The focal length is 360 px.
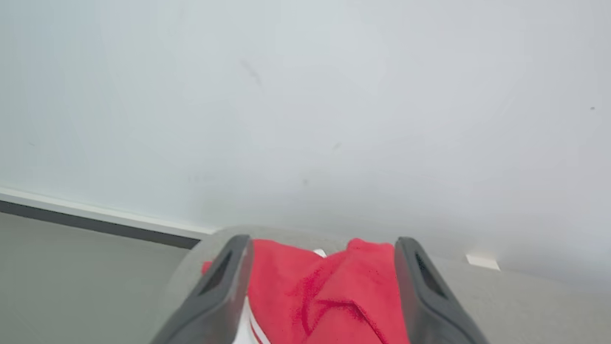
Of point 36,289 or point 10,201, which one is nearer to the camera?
point 36,289

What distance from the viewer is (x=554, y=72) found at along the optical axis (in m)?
0.513

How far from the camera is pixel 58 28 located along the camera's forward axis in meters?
0.553

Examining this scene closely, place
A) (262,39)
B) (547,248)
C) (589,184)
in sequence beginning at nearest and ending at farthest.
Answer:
1. (262,39)
2. (589,184)
3. (547,248)

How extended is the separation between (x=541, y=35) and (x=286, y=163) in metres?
0.425

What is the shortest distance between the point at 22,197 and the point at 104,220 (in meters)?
0.156

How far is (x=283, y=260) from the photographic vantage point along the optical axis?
324mm

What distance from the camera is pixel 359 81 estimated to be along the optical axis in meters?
0.558

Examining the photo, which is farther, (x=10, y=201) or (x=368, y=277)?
(x=10, y=201)

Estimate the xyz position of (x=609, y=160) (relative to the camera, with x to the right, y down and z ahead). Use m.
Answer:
(0.518, -0.024, 0.583)

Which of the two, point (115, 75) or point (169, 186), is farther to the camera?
point (169, 186)

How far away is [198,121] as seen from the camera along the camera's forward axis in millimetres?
626

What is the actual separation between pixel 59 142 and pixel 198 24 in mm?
355

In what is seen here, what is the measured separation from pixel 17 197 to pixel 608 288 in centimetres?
131.2

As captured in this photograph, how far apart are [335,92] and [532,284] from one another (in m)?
0.406

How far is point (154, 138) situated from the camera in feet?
2.144

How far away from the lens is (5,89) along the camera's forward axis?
2.032 ft

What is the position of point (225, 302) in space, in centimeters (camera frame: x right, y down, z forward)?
(-1.9, 3.0, 8.2)

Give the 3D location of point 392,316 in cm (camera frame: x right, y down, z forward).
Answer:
(6.7, 11.1, 26.4)

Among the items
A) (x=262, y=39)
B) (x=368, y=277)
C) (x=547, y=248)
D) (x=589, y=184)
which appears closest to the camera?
(x=368, y=277)

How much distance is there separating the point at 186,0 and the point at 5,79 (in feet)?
1.112

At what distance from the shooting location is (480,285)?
45.7cm

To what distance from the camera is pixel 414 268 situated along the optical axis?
0.088m
